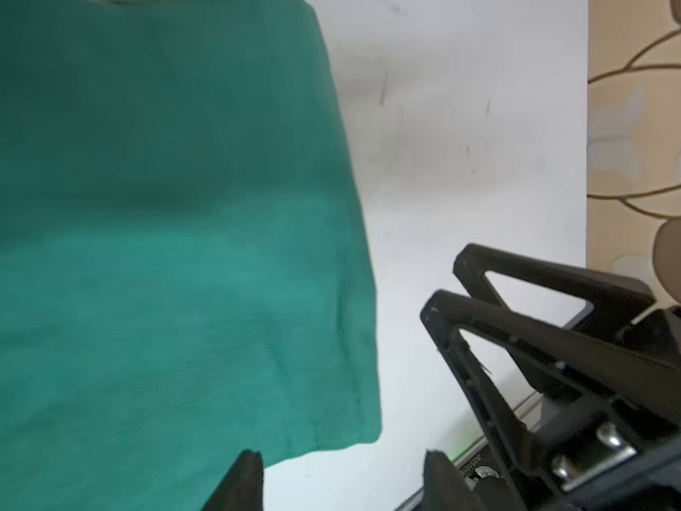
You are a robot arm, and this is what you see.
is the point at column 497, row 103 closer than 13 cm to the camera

no

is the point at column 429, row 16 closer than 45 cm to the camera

yes

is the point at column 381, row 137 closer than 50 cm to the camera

yes

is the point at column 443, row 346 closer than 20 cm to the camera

yes

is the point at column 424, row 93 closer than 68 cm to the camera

yes

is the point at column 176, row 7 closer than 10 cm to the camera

no

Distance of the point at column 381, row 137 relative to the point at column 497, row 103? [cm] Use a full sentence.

Between the point at column 497, row 103 and the point at column 381, row 137, the distance is 13.5 cm.

